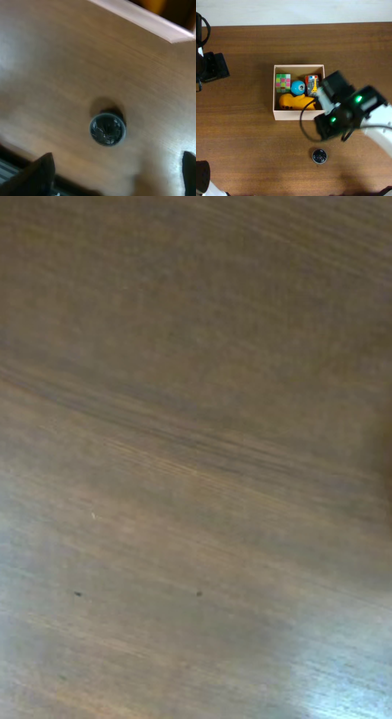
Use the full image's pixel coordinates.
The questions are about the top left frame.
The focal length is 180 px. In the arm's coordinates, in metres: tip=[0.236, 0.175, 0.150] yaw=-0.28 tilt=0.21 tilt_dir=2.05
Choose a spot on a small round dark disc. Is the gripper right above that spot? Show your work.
Small round dark disc: at (108, 129)
Spot straight below the gripper: (130, 91)
Gap right in the picture ≈ -0.029 m
Gap up in the picture ≈ -0.051 m
Picture right, in the arm's axes = (cos(yaw), sin(yaw)) = (cos(-0.28), sin(-0.28)) = (0.961, -0.276)
Picture up, in the arm's axes = (-sin(yaw), cos(yaw)) = (0.276, 0.961)
Move = gap right * picture right + gap up * picture up = -0.029 * (0.961, -0.276) + (-0.051) * (0.276, 0.961) = (-0.042, -0.041) m
Goal = tip + move = (0.236, 0.175) + (-0.042, -0.041) = (0.194, 0.134) m
Distance to move = sqrt((-0.042)^2 + (-0.041)^2) = 0.059 m
Lined up (within 0.02 m)? 0.059 >= 0.02, so no
